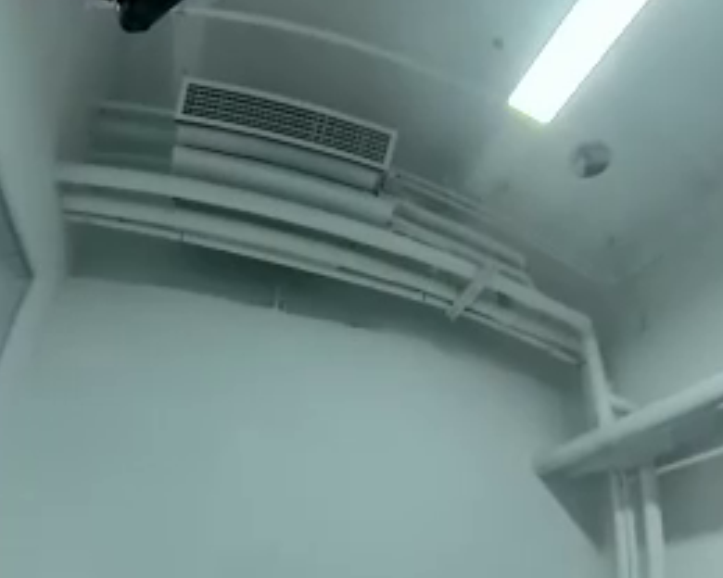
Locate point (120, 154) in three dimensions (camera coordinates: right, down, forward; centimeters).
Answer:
(-118.1, -76.9, 206.9)

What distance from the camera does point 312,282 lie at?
2478 millimetres

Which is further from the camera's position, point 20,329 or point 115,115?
point 115,115

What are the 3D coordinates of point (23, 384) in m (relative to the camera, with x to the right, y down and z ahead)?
(-1.476, 0.300, 1.485)

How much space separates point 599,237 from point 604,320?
54.1 centimetres

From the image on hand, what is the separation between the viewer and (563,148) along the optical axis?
235.9cm

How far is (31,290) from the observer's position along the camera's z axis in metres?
1.544

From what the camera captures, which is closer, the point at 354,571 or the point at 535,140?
the point at 354,571

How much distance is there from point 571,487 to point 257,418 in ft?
6.622

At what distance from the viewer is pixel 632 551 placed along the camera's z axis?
1791 millimetres

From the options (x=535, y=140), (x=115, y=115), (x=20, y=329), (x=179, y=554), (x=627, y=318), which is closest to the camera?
(x=179, y=554)

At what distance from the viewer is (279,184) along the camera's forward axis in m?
1.913

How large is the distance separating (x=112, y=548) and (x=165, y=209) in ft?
4.878

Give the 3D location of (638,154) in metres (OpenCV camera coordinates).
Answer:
(1.507, -0.841, 2.299)

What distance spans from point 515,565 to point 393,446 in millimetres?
955

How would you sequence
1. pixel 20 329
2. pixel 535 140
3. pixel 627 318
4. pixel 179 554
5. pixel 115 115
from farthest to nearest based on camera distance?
pixel 627 318 → pixel 535 140 → pixel 115 115 → pixel 20 329 → pixel 179 554

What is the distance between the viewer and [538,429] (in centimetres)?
251.0

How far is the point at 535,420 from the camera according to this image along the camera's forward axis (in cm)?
254.3

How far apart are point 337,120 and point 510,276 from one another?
119.8 centimetres

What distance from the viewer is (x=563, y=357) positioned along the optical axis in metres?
2.621

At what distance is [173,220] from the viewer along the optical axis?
186.8 cm

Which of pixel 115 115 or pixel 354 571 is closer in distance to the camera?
pixel 354 571

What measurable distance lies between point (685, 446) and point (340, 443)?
1794 millimetres
